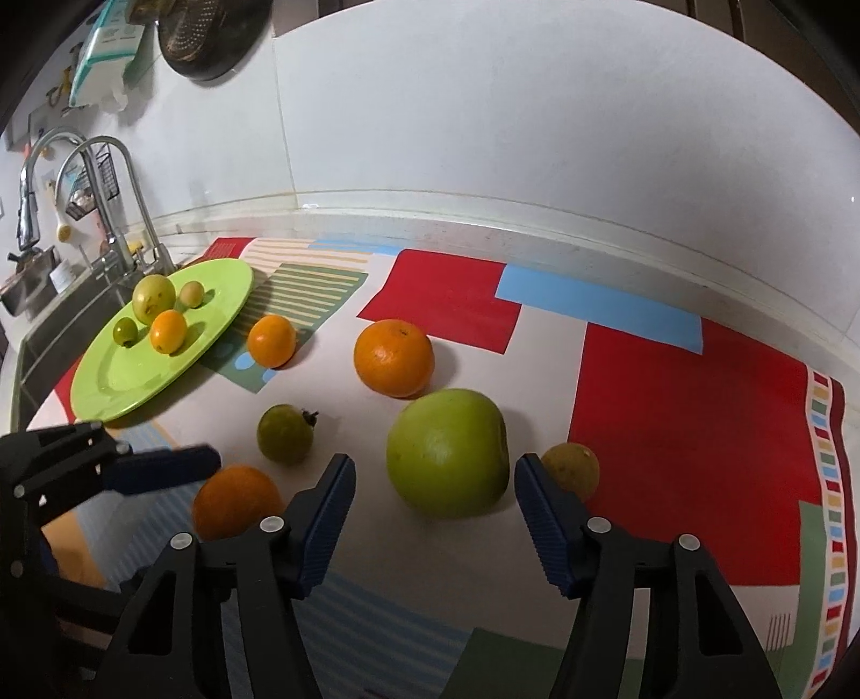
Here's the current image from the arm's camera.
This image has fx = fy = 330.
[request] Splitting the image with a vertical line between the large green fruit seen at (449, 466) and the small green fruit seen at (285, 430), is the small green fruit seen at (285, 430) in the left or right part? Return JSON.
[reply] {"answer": "left"}
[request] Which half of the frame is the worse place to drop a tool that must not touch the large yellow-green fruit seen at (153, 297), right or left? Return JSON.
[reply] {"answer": "left"}
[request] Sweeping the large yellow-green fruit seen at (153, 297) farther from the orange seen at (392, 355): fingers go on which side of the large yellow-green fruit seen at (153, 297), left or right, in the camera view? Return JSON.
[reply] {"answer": "right"}
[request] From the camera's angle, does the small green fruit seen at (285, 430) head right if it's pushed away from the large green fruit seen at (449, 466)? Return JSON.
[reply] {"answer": "no"}
